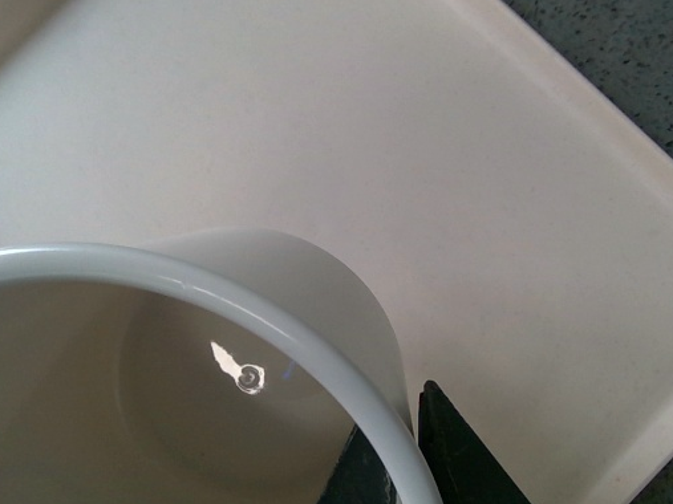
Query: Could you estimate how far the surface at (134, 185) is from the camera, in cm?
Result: Around 20.9 centimetres.
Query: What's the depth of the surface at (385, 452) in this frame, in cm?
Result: The depth is 6.5 centimetres.
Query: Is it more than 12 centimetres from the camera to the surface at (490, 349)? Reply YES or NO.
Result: YES
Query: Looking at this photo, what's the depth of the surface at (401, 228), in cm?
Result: Roughly 20.2 centimetres.
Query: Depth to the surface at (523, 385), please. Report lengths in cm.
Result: It's roughly 19.2 centimetres from the lens.
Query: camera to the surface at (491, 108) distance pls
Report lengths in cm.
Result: It's roughly 20.5 centimetres from the lens.
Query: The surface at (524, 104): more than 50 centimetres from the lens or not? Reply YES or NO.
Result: NO
